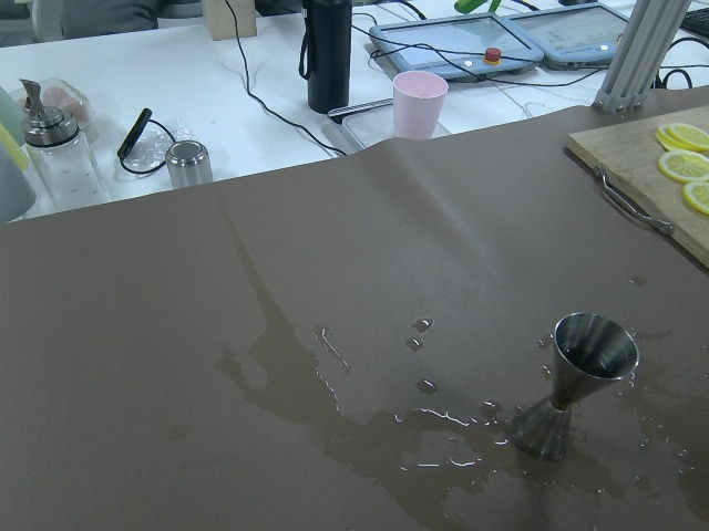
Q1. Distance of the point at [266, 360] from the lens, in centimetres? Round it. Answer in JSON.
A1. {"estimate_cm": 41}

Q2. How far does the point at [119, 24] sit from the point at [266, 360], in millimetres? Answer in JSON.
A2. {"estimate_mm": 987}

